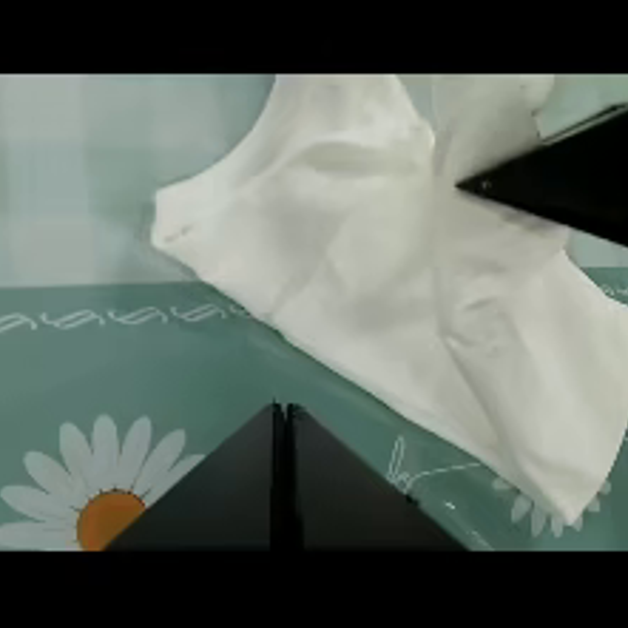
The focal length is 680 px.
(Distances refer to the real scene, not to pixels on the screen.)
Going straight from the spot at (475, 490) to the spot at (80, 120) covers 0.34m.
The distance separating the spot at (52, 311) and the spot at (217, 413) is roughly 0.11m.
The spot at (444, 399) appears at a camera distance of 0.45m.
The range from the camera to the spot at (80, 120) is 0.38m.
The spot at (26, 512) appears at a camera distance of 0.34m.
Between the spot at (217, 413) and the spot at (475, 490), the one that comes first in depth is the spot at (217, 413).
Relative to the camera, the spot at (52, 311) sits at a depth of 0.36m.
